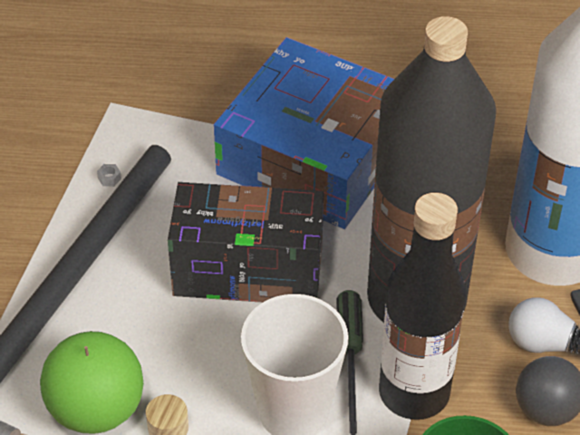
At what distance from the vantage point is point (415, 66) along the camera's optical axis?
110.3cm

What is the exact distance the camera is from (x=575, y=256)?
129.3cm

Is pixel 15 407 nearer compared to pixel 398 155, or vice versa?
pixel 398 155

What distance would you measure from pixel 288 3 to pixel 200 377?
478 mm

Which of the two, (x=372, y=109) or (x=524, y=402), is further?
(x=372, y=109)

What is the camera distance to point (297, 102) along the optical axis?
1370 mm

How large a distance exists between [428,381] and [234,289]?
0.203 metres

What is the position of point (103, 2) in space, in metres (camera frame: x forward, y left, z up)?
(1.564, 0.194, 0.225)

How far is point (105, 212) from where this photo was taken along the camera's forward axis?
1.341 meters

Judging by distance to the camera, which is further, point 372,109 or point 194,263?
point 372,109

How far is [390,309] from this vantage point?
1.147 metres

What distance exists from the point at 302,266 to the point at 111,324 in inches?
6.87

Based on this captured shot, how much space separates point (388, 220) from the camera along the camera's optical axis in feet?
3.920

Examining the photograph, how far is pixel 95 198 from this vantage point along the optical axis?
138.6 centimetres

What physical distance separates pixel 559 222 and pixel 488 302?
0.101 metres

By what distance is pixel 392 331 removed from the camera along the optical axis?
3.801ft

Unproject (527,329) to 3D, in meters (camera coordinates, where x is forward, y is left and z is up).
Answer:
(1.246, -0.198, -0.093)
